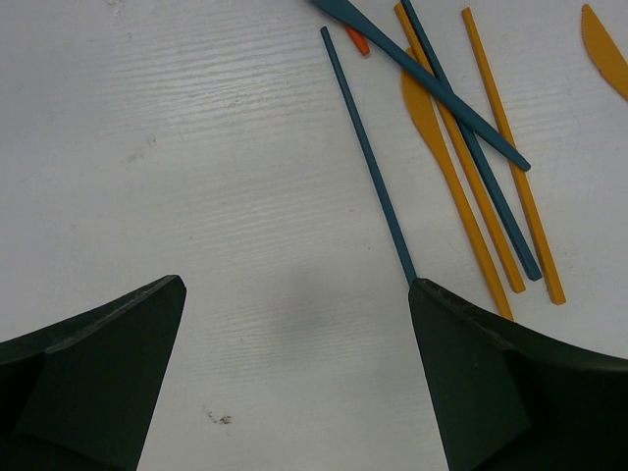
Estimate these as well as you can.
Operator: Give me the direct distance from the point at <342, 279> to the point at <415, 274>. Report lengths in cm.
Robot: 4.6
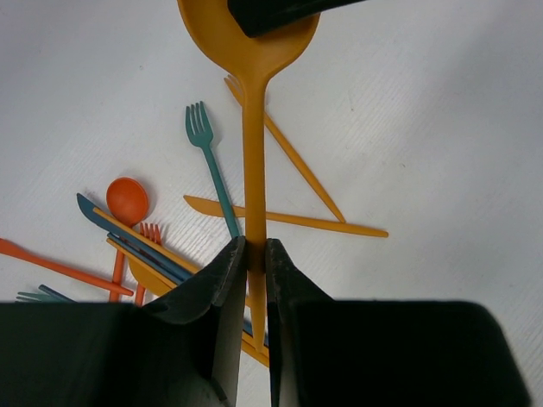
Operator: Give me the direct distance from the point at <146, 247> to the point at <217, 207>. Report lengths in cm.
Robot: 7.6
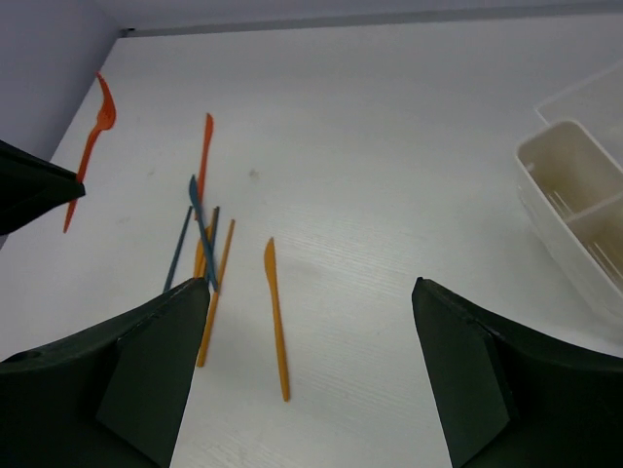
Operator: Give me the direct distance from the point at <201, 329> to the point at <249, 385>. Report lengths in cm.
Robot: 30.8
